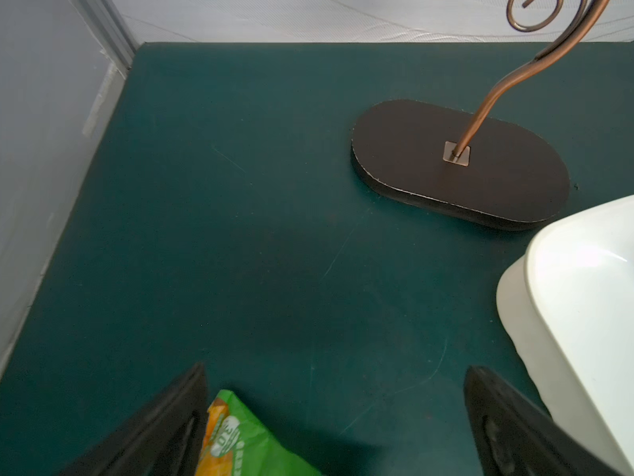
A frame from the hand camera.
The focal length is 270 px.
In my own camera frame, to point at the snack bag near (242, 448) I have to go down.
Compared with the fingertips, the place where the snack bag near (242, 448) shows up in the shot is lower.
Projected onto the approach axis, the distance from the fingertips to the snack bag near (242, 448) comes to 2.7 cm.
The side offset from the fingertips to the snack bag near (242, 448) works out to 6.0 cm to the left.
